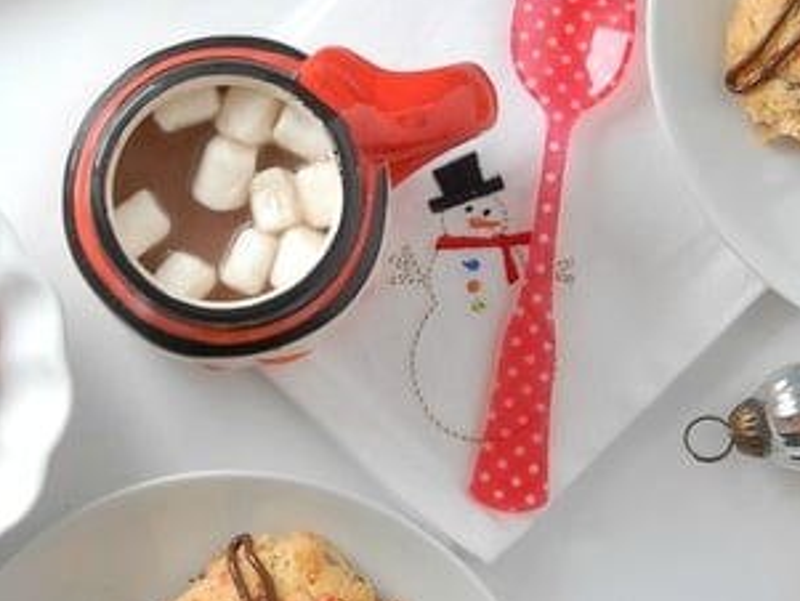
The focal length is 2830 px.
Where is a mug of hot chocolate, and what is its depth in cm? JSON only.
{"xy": [253, 184], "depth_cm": 71.2}
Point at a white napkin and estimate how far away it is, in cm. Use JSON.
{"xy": [466, 293], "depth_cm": 75.1}
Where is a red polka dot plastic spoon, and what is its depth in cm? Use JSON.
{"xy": [567, 89], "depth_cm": 75.0}
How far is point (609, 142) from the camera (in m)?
0.757
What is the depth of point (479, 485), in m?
0.742
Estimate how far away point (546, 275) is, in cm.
74.9
